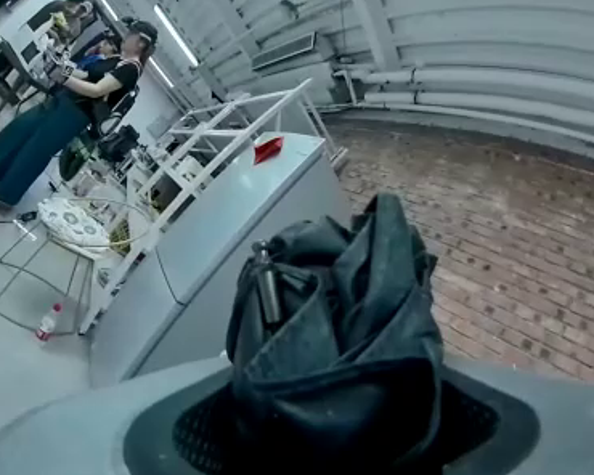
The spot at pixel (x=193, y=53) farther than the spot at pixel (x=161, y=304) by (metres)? 2.47
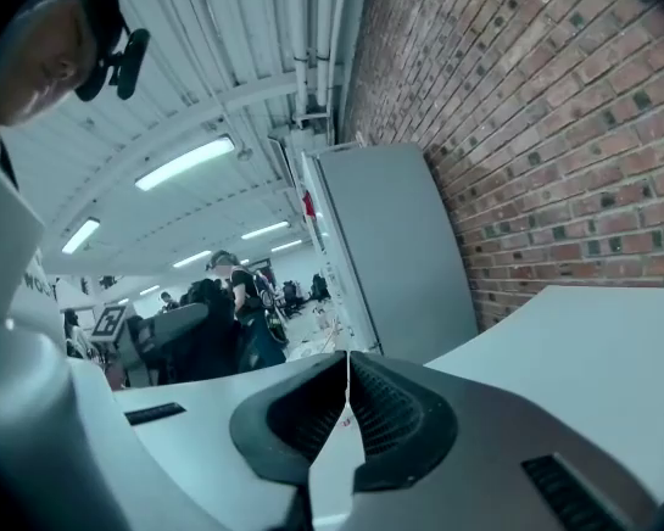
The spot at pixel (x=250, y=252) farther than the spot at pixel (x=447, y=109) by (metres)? 3.74
